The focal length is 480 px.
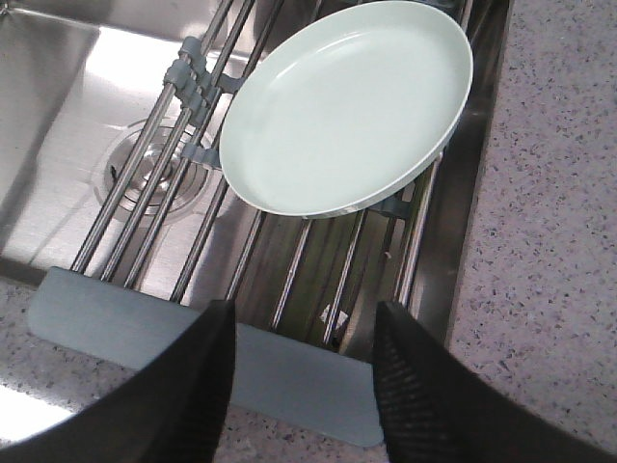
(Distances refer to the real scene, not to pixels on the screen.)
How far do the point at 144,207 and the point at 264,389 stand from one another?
16.5 centimetres

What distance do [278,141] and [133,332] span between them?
0.175 meters

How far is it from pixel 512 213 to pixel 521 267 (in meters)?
0.031

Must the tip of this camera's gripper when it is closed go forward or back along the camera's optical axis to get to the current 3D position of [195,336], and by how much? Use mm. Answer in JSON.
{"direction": "back", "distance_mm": 26}

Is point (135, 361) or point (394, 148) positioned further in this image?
point (394, 148)

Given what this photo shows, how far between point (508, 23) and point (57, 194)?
45.1 cm

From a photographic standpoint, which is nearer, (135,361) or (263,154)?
(135,361)

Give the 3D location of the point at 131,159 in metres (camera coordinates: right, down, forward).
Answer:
(-0.114, -0.037, 0.312)

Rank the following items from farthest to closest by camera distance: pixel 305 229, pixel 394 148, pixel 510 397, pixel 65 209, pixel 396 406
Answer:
pixel 65 209, pixel 305 229, pixel 394 148, pixel 510 397, pixel 396 406

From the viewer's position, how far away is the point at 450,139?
29.7cm

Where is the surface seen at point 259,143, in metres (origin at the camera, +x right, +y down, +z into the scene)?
(-0.035, -0.056, 0.359)

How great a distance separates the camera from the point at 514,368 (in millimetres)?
228

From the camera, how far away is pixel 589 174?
0.267 metres

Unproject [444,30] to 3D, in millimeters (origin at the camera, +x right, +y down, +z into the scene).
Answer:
(90, -121, 310)

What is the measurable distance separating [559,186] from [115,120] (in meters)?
0.460

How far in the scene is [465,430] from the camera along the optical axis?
0.218 feet

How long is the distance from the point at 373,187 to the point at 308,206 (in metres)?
0.045

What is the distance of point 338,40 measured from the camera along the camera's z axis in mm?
370

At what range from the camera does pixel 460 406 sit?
0.073 m

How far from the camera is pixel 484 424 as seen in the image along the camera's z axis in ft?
0.223

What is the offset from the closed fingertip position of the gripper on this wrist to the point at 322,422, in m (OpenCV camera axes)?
(0.007, 0.060, 0.089)

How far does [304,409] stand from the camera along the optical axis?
0.697ft

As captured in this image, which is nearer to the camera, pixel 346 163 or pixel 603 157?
pixel 603 157

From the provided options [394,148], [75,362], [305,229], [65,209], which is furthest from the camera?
[65,209]

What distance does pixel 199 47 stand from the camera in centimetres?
34.6

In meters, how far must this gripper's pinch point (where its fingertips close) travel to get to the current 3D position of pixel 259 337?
0.106

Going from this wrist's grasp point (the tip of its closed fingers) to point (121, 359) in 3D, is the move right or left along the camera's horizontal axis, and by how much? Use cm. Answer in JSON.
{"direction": "left", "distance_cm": 9.1}
